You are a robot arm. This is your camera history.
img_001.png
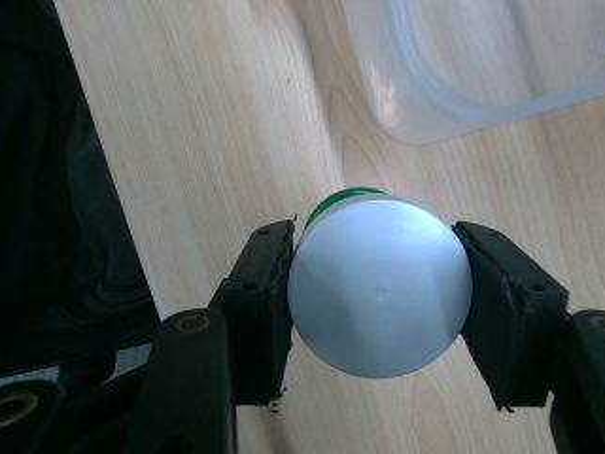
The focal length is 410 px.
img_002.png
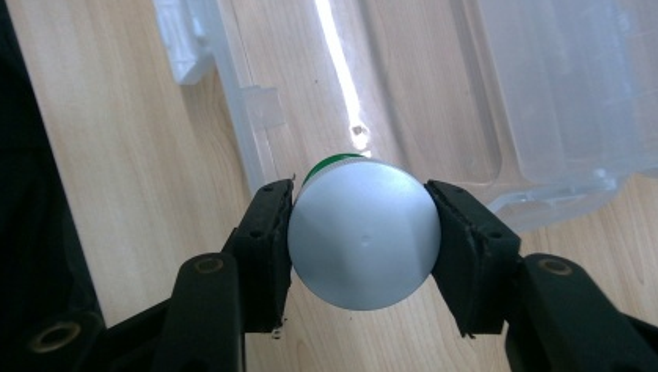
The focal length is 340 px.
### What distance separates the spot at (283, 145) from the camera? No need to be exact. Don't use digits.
Twenty-six centimetres

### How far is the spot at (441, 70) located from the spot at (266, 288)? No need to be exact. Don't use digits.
Twenty-five centimetres

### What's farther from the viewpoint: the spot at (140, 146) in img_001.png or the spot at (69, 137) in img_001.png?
The spot at (69, 137) in img_001.png

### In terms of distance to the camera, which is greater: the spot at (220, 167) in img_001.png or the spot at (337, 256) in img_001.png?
The spot at (220, 167) in img_001.png

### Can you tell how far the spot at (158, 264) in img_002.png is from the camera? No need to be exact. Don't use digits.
Twenty-five centimetres

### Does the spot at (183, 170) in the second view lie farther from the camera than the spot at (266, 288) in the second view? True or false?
True

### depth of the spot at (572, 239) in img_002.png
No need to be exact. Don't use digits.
Twenty-eight centimetres

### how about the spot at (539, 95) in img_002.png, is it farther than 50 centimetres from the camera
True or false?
False

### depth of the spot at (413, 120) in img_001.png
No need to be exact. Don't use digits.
Twenty-three centimetres

